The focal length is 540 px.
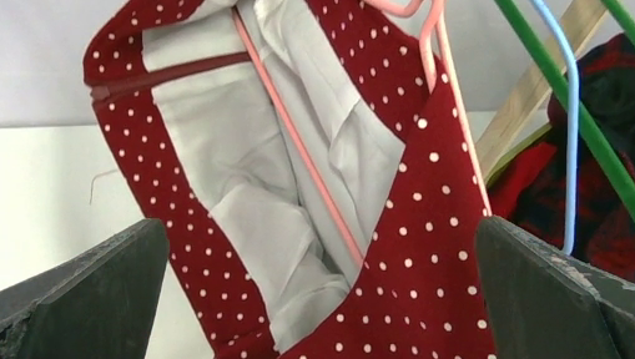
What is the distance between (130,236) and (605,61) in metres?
0.672

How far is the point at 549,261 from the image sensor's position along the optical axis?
106mm

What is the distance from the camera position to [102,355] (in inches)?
4.21

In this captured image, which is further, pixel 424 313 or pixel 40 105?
pixel 40 105

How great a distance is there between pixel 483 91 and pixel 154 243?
2.481 ft

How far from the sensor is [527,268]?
0.363 feet

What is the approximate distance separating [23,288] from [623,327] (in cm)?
9.8

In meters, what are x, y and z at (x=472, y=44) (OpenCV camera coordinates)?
(0.211, -0.185, 0.725)

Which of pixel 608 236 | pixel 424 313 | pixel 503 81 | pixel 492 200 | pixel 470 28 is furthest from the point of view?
pixel 503 81

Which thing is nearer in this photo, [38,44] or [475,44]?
[38,44]

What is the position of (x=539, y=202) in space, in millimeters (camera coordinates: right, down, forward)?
(249, 26, 598)

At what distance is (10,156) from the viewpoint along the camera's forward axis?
0.629 m

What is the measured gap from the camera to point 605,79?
65.1cm

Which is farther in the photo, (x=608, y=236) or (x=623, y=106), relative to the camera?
(x=623, y=106)

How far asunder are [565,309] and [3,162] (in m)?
0.668

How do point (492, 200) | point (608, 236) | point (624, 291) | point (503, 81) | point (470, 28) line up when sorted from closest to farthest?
point (624, 291) < point (608, 236) < point (492, 200) < point (470, 28) < point (503, 81)

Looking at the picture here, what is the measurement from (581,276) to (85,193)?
2.013ft

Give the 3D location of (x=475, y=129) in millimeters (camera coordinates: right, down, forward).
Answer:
(244, -78, 822)

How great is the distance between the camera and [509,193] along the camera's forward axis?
57.5 centimetres

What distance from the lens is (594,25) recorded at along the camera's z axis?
35.3 centimetres

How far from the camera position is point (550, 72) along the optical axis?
0.376m

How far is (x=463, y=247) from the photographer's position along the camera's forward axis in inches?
7.46
